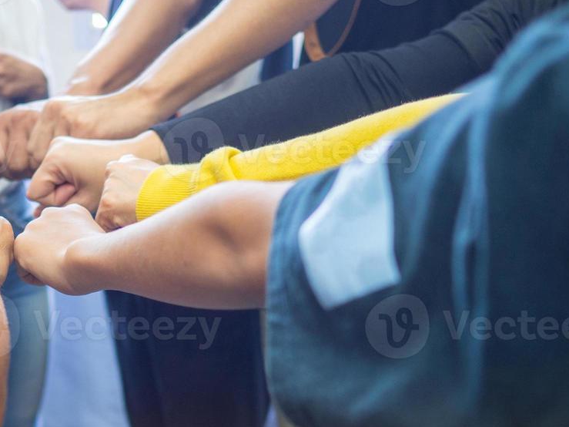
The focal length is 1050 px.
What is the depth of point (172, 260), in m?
1.193
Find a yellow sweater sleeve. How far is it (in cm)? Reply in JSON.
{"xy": [279, 157], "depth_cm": 128.2}
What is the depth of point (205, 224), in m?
1.155
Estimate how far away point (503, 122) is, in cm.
94.4
